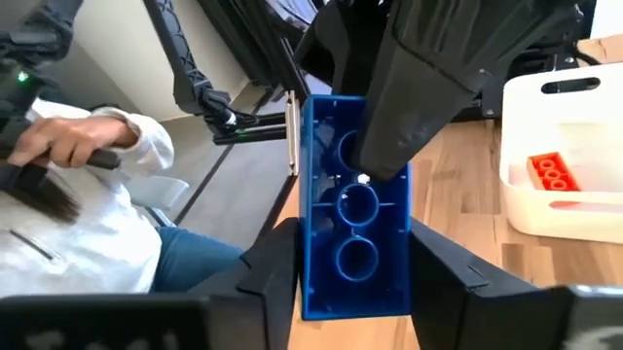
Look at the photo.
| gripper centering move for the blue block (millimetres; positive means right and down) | +1, -10 |
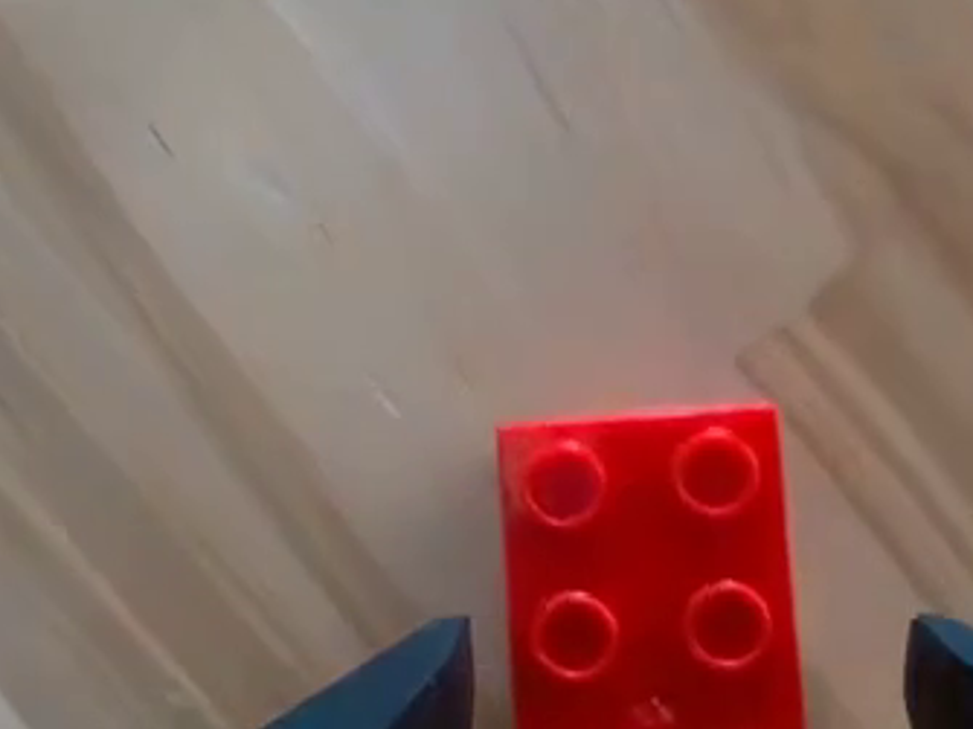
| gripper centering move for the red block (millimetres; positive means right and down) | -6, -6 |
